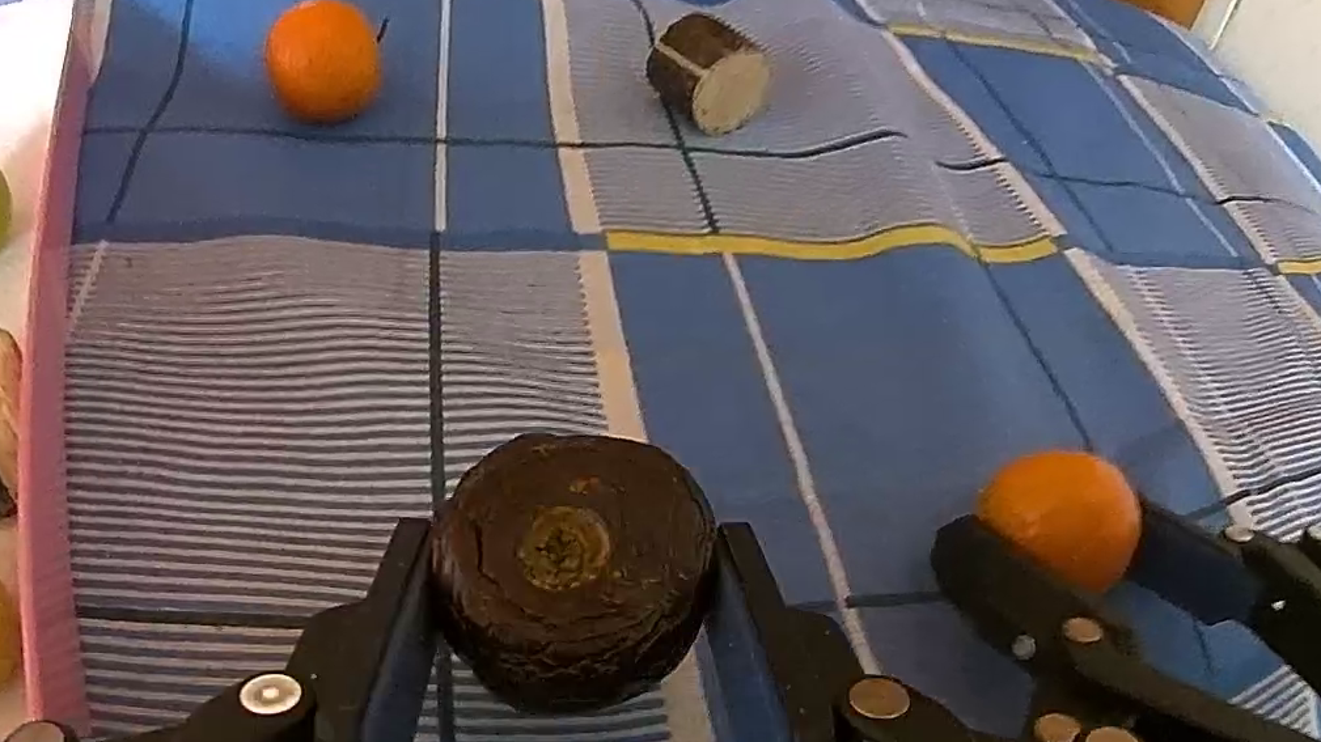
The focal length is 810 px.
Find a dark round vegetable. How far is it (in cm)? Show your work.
Location: (574, 548)
Opposite edges: (431, 565), (708, 583)
Size in the image = sqrt((708 - 431)^2 + (583 - 565)^2) = 278 px
Physical size: about 3.7 cm
Depth = focal length * physical size / size in the image = 810 * 3.7 / 278 = 10.8 cm
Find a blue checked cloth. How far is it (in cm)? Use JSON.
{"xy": [1003, 224], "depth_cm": 24.4}
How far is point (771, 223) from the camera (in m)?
0.23
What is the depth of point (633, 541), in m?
0.10
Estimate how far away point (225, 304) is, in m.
0.18
